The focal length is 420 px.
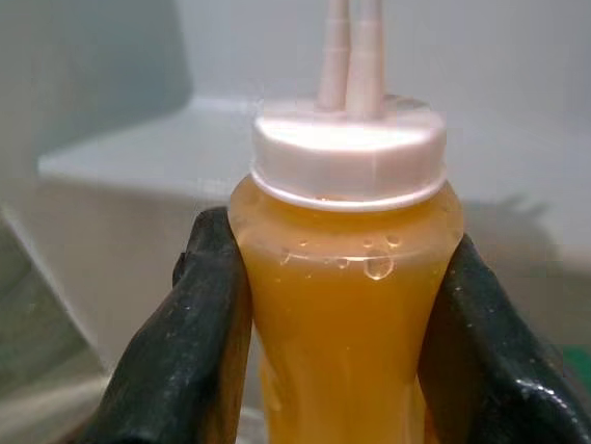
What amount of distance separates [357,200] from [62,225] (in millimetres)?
216

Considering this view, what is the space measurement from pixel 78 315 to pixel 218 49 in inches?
7.48

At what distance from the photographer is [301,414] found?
0.276 feet

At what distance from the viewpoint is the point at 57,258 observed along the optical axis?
0.237m

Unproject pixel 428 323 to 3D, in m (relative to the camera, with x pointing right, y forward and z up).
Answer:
(0.024, 0.074, -0.018)

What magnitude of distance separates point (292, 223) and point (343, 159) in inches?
0.54

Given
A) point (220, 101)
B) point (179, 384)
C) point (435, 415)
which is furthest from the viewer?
point (220, 101)

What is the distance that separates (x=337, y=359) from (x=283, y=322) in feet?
0.038

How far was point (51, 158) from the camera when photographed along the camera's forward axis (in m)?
0.202

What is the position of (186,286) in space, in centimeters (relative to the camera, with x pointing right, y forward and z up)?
(-1.7, 6.5, -1.0)

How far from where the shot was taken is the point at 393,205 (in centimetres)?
6.3

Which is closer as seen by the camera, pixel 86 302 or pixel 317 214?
pixel 317 214

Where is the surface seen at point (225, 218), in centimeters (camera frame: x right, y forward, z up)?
(-1.3, 8.0, 0.1)

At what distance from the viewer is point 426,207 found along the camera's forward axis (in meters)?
0.068

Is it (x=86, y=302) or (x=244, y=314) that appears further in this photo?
(x=86, y=302)

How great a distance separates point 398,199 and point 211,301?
0.106ft

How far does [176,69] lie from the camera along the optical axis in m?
0.212

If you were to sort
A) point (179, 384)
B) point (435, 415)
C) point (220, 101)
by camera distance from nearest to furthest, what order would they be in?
point (179, 384) < point (435, 415) < point (220, 101)

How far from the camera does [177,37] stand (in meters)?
0.205

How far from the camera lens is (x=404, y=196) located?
0.210 feet

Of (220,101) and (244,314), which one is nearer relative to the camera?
(244,314)

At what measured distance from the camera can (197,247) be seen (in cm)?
7.2

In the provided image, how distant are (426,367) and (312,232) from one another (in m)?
0.036
